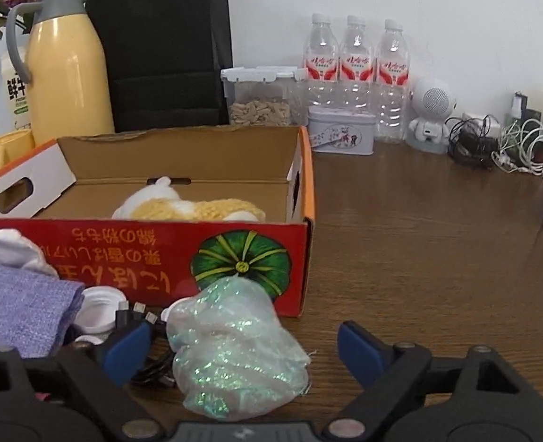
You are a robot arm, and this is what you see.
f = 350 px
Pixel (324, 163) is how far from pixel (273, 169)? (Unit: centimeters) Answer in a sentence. From pixel (273, 169) to pixel (324, 163) it is 11.1 cm.
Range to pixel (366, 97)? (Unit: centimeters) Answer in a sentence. Relative to the camera, pixel (366, 97) sits at a depth of 56.2 cm.
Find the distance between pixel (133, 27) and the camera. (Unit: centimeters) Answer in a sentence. The scene depth at pixel (133, 27) is 50.3 cm.
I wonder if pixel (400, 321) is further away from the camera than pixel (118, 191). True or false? False.
